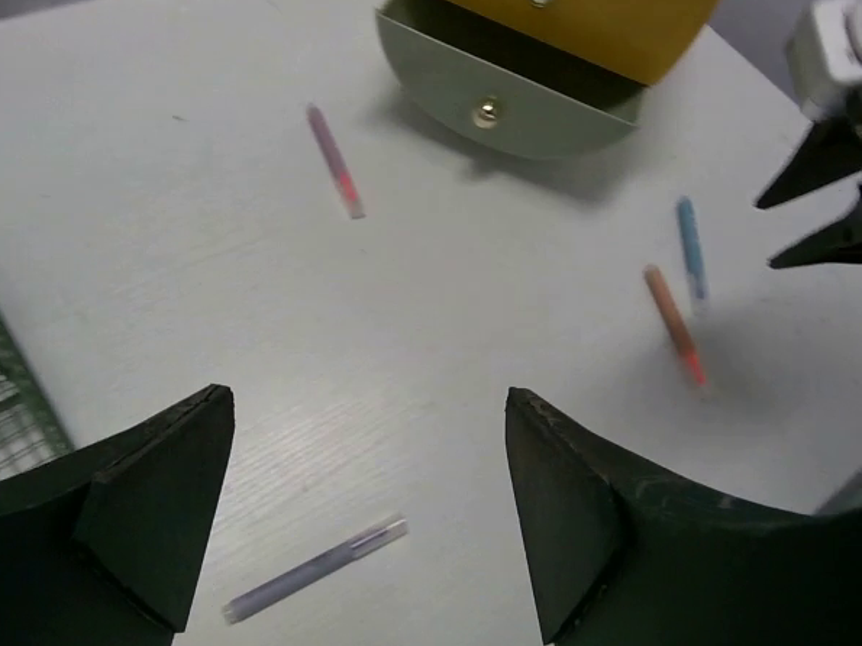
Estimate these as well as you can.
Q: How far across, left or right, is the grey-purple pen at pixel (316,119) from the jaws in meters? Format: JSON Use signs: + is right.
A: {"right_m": -0.060}
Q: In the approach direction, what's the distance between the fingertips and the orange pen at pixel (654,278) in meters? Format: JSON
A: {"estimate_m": 0.255}
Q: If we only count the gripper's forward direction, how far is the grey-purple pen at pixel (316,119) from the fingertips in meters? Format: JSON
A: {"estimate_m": 0.381}
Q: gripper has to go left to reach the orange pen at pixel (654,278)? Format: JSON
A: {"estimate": false}
